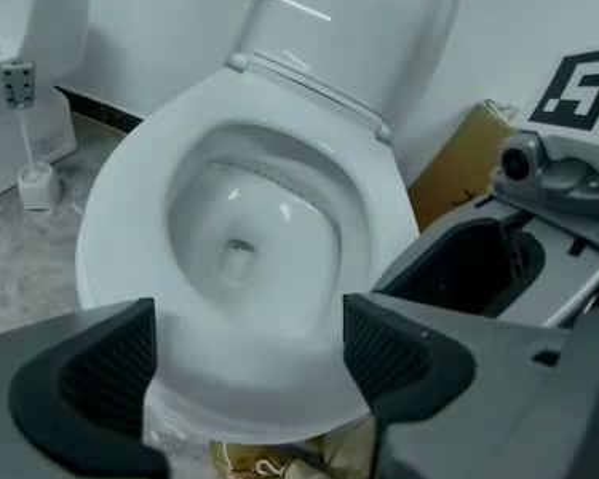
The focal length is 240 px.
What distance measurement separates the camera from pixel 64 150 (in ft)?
1.729

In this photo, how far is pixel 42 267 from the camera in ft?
1.374

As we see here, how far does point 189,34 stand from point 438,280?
2.725 ft

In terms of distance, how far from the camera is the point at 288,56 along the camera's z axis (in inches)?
15.81

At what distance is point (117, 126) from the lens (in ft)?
2.304

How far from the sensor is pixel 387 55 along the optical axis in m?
0.404

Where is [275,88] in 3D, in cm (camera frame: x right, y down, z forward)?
(-3.7, -28.3, 39.5)

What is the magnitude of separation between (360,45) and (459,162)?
0.519 meters

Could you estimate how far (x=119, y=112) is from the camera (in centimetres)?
66.1

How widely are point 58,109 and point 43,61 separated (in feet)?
0.564

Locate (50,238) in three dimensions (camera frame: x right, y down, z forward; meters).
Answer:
(-0.661, 0.037, 0.451)

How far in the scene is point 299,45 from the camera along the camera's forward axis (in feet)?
1.278

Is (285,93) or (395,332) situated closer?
(395,332)

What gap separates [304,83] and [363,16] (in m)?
0.193

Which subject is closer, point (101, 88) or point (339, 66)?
point (339, 66)

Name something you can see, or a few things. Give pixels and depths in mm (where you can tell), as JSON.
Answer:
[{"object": "bowl", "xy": [245, 245]}, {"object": "brush", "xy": [34, 179], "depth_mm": 376}]

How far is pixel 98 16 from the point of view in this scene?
403 millimetres

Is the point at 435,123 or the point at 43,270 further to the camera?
the point at 435,123
